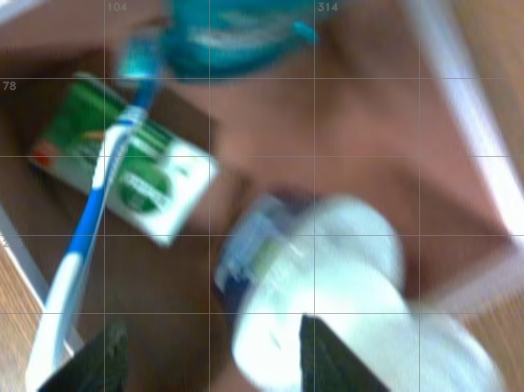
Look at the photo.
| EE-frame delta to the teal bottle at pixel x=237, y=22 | right 0.012 m, up 0.067 m, forward 0.084 m |
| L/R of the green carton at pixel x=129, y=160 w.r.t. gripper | left |
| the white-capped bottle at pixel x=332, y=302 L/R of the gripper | right |
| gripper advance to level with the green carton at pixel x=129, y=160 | 0.126 m |
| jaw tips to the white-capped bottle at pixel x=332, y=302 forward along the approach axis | 0.034 m |
